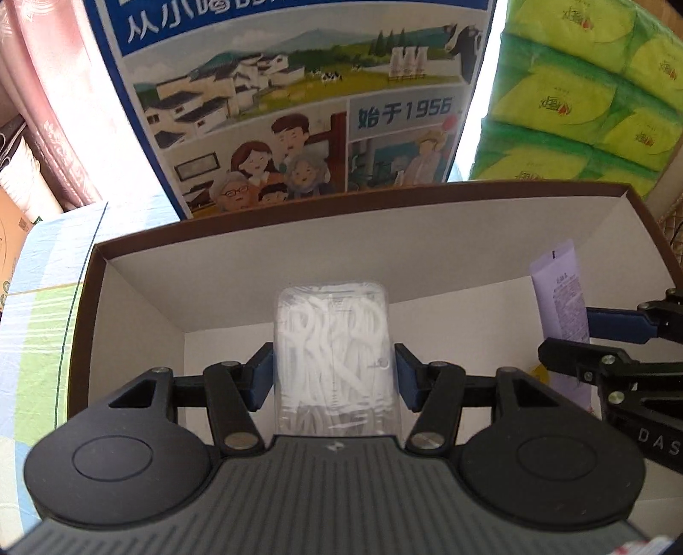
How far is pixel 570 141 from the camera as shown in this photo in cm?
22.2

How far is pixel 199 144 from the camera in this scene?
0.493 ft

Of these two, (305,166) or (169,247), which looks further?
(305,166)

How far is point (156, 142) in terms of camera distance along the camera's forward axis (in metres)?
0.137

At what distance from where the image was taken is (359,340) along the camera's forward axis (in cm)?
13.3

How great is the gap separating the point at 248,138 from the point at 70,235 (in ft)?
0.952

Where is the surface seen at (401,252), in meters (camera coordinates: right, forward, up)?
(0.037, 0.175, 0.011)

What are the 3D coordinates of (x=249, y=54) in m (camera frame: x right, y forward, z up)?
(-0.040, 0.121, 0.102)

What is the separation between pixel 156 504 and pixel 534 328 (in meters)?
0.264

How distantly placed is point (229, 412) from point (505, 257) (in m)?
0.203

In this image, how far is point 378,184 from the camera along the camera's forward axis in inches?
9.36

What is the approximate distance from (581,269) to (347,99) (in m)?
0.237

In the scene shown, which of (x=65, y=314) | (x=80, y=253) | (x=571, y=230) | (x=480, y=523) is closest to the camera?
(x=480, y=523)

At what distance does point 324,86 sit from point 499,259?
16.1 cm

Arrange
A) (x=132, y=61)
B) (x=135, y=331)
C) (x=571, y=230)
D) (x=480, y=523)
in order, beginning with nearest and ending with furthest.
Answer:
1. (x=480, y=523)
2. (x=132, y=61)
3. (x=135, y=331)
4. (x=571, y=230)

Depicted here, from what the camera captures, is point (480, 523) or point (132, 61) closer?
point (480, 523)

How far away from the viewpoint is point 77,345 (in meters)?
0.102

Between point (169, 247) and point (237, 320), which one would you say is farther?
point (237, 320)

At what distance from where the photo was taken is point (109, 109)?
0.830 meters

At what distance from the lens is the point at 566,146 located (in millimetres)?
227

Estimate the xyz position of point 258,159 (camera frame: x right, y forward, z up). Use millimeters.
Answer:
(-45, 176, 67)

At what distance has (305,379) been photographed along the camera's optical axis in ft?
0.410

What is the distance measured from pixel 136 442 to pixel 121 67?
14.5 centimetres
